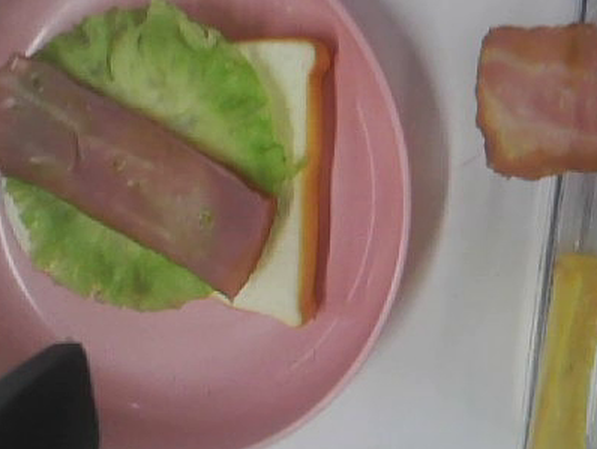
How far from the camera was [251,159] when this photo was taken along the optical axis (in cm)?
27.7

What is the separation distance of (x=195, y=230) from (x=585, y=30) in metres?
0.151

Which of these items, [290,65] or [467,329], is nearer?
[290,65]

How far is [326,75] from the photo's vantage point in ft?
0.935

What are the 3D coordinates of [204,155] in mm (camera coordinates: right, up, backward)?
(-34, 25, -278)

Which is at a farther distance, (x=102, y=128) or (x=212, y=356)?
(x=212, y=356)

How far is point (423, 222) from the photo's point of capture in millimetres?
300

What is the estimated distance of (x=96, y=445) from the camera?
128 mm

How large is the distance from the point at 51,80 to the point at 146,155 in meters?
0.049

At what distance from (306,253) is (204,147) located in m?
0.055

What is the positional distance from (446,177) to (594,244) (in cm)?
6.3

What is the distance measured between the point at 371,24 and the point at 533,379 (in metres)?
0.154

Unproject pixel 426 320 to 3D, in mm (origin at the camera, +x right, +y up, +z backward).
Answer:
(53, -40, -307)

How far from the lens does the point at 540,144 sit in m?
0.210

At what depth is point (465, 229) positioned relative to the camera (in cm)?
29.3

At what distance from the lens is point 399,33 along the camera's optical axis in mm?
289

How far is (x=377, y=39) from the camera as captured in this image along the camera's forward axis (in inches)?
11.47

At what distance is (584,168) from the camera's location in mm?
236

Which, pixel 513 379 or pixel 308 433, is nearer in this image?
pixel 513 379

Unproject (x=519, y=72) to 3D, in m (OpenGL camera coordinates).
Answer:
(0.061, 0.042, -0.201)

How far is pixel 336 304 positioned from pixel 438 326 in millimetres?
43

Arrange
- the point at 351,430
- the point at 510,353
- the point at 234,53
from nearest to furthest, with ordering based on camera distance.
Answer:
the point at 234,53, the point at 510,353, the point at 351,430

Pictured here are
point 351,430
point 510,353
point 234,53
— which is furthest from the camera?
point 351,430
